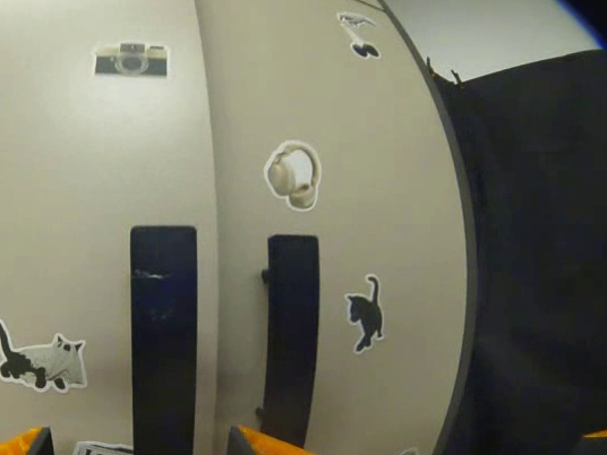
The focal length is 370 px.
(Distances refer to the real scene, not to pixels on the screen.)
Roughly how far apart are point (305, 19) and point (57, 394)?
370mm

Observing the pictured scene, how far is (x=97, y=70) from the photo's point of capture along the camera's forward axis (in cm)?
17.2

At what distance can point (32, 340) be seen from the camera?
0.408 feet

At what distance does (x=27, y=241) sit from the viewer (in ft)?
0.438

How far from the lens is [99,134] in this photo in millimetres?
163

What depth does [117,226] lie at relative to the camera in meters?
0.158

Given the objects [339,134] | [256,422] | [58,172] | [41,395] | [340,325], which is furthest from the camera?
[339,134]

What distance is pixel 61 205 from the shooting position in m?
0.146

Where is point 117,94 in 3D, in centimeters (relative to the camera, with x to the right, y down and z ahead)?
(-9.5, -9.0, 17.4)

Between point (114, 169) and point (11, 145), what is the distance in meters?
0.059

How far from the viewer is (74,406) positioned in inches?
5.00

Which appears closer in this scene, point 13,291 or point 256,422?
point 13,291

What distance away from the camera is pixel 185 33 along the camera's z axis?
210mm

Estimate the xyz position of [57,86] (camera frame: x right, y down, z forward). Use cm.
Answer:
(-12.6, -9.9, 15.7)

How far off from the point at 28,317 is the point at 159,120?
0.139m

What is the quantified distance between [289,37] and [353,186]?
14.6 centimetres

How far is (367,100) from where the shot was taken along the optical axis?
11.27 inches

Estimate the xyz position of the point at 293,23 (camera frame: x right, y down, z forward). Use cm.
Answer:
(1.6, -20.0, 27.6)

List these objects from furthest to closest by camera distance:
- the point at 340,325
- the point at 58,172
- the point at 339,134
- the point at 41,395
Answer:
the point at 339,134
the point at 340,325
the point at 58,172
the point at 41,395

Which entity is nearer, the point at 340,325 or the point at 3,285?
the point at 3,285

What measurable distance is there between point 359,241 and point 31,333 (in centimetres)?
20.5

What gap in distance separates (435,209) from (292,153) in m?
0.140

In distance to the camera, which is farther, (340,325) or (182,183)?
(340,325)
